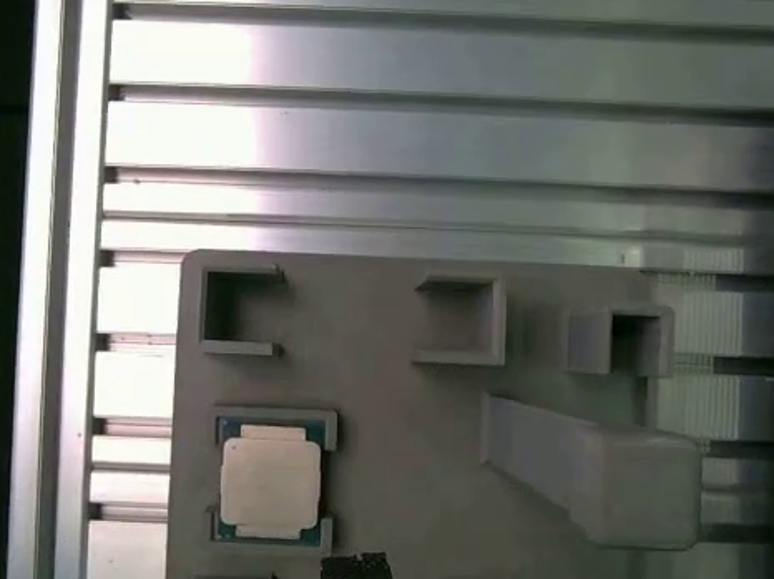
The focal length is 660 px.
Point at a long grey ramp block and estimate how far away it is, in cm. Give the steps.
Location: (585, 463)
Edge pixels: (577, 525), (599, 425)
Apparent size = sqrt((599 - 577)**2 + (525 - 425)**2) = 102 px
Physical size ~ 2.7 cm
Depth = focal length * physical size / apparent size = 660 * 2.7 / 102 = 17.5 cm
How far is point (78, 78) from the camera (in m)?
0.316
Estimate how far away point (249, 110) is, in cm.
31.4
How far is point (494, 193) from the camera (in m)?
0.314
